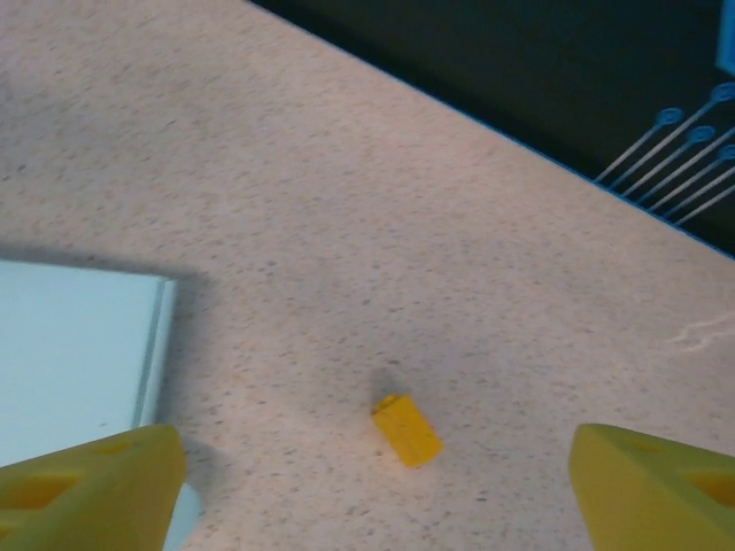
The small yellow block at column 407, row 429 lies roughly 17 cm from the fingertips.
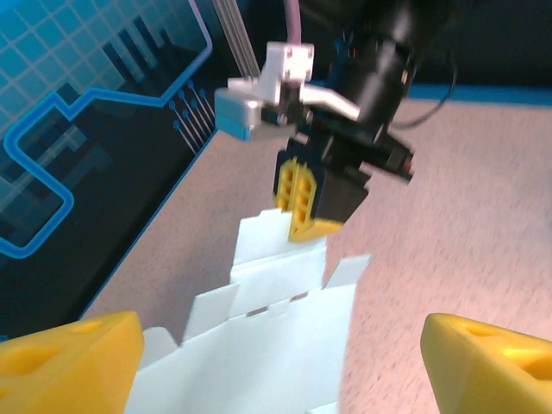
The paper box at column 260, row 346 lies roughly 20 cm from the fingertips.
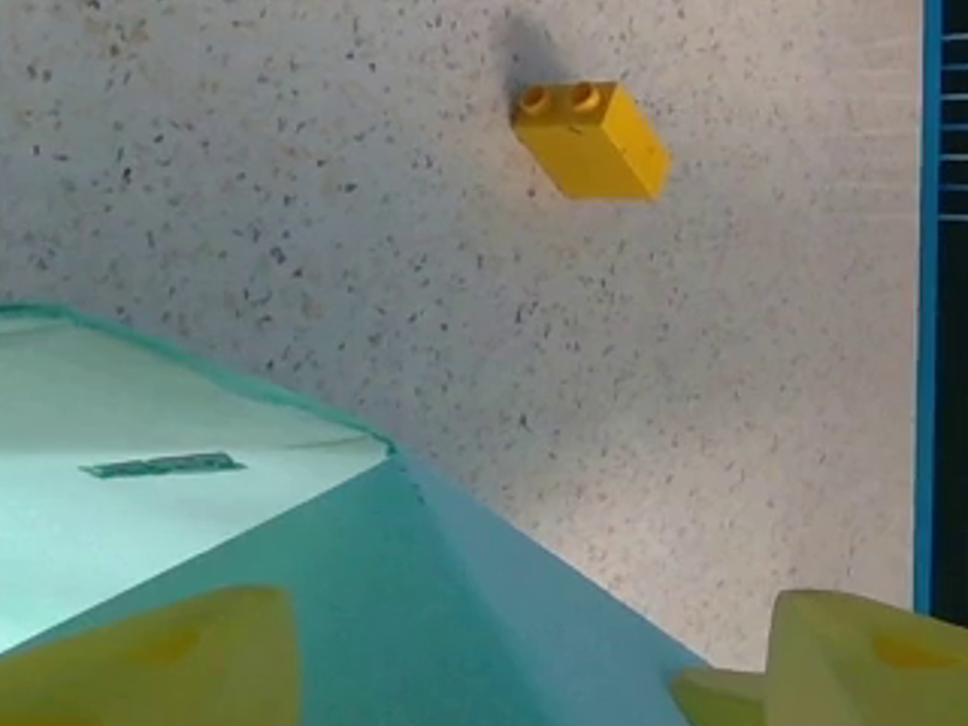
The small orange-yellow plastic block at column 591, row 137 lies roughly 25 cm from the fingertips.
